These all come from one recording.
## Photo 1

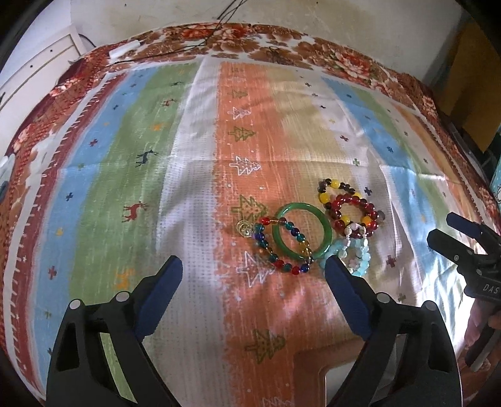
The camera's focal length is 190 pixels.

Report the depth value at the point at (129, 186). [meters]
0.210 metres

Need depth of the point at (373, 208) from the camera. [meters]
0.234 metres

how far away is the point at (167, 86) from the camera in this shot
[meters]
0.345 metres

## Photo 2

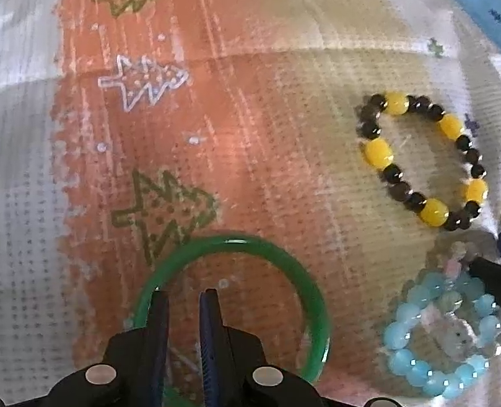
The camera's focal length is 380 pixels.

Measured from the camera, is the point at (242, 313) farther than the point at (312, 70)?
Nope

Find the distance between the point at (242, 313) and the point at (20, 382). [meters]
0.086 metres

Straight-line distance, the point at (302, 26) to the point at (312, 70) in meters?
0.033 metres

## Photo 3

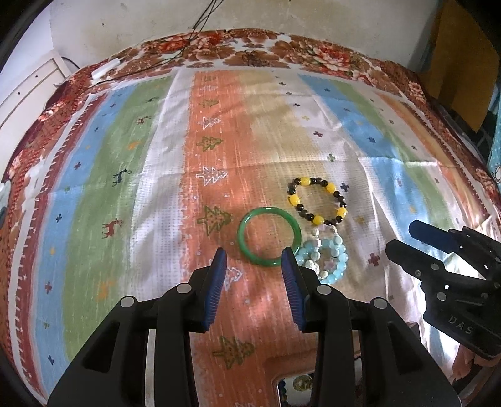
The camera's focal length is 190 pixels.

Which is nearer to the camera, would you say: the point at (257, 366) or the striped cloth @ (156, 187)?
The point at (257, 366)

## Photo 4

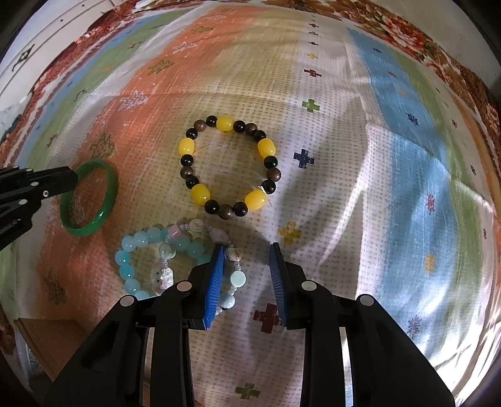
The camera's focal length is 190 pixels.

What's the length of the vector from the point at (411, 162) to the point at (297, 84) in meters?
0.135 metres

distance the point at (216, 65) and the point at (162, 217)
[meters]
0.179 metres

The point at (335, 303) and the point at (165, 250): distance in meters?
0.104 metres

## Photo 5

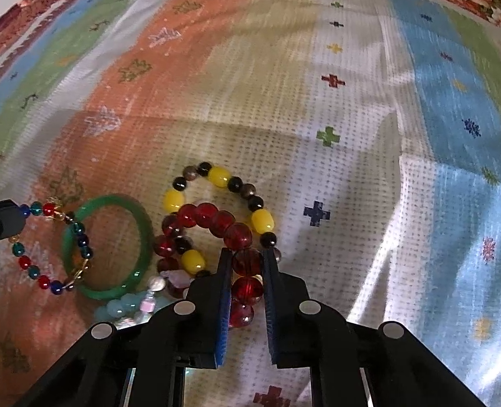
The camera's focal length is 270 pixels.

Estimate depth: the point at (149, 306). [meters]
0.134 metres

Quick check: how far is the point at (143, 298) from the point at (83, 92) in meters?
0.218 metres

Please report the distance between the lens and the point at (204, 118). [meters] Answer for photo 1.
0.297 metres

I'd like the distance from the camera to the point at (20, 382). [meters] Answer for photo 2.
0.105 metres

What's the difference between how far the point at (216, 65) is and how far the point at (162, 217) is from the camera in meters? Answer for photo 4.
0.053 metres

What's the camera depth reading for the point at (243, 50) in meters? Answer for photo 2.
0.186 metres

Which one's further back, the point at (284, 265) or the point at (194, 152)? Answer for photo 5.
The point at (194, 152)

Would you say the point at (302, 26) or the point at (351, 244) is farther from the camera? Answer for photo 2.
The point at (302, 26)

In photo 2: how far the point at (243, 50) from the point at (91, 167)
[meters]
0.099 metres

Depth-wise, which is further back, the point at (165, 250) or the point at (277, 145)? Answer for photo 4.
The point at (277, 145)

